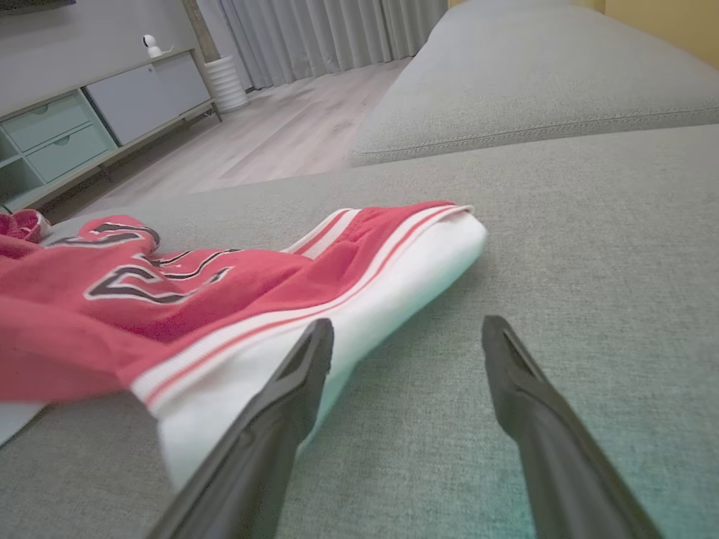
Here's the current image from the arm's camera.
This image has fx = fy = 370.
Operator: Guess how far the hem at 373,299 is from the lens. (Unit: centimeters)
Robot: around 15.2 cm
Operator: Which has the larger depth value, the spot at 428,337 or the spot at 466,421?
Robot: the spot at 428,337
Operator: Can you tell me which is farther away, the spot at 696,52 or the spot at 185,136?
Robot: the spot at 185,136
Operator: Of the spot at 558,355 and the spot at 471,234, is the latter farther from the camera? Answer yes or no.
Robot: yes
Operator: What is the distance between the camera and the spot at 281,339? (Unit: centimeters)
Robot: around 13.5 cm
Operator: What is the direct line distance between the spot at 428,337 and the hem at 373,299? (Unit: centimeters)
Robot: around 3.2 cm
